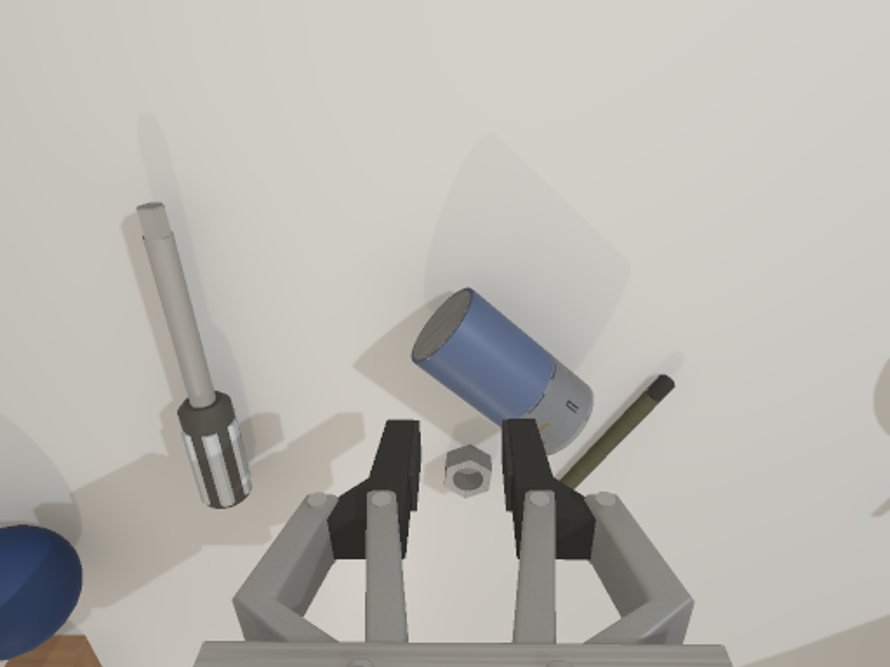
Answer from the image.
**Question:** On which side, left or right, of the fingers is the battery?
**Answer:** Right, as far as I can tell.

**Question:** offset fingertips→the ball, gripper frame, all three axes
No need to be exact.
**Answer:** It needs 181 millimetres to the left, 107 millimetres down and 26 millimetres forward.

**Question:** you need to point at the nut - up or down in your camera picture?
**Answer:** Should be down.

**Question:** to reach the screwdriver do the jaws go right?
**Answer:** No

